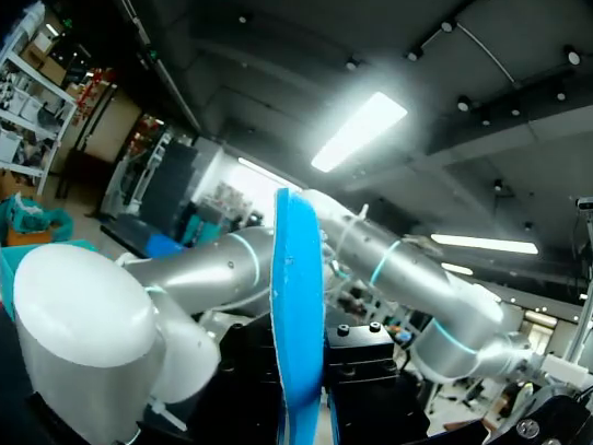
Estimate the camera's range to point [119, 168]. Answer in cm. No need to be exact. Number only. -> 308
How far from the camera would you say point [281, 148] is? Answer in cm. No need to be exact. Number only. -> 433
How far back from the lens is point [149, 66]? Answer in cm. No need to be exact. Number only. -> 242
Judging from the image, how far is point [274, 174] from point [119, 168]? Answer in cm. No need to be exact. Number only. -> 295
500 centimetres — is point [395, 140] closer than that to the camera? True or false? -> true
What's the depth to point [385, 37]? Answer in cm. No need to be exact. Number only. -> 144
